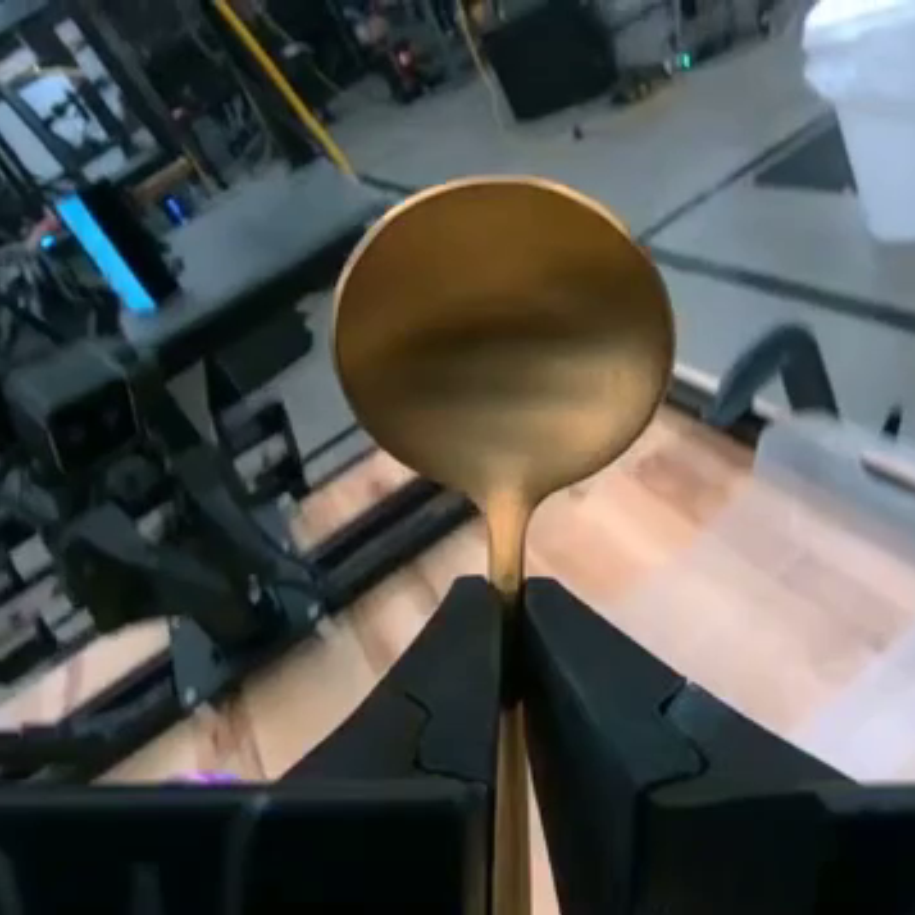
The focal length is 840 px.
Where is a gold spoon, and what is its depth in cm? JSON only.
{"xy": [501, 313], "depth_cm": 10.4}
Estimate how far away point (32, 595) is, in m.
0.36
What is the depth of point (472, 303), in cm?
10.4
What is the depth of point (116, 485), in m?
0.38
